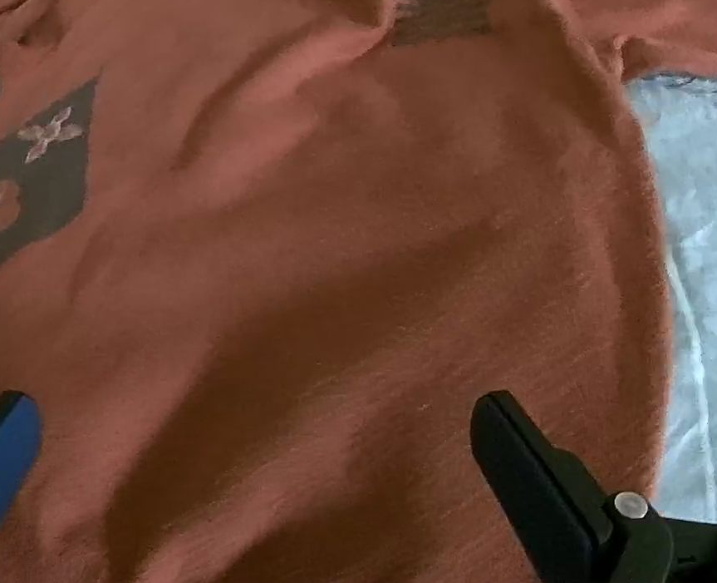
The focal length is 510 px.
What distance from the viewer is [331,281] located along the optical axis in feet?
0.749

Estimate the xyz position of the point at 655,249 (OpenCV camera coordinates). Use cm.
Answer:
(15.4, -1.8, 23.0)

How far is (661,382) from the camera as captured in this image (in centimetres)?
20.2

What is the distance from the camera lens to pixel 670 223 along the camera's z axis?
0.885ft

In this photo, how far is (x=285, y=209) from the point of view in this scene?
0.248 metres

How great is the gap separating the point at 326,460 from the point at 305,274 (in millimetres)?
85

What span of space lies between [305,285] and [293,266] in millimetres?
12

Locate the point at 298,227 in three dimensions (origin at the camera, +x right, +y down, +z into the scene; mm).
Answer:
(-29, -31, 243)

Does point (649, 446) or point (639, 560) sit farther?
point (649, 446)

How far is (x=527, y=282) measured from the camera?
0.725ft

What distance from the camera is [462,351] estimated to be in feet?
0.682

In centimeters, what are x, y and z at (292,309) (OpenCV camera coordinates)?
(-2.9, 0.8, 22.2)

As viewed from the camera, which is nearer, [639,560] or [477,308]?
[639,560]

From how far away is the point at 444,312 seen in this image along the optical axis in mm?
214

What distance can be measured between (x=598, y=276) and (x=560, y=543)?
0.177 metres

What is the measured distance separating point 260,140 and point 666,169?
10.13 inches

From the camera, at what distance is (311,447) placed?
18.8cm

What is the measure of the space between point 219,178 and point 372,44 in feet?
0.454

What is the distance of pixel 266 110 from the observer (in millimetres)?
270
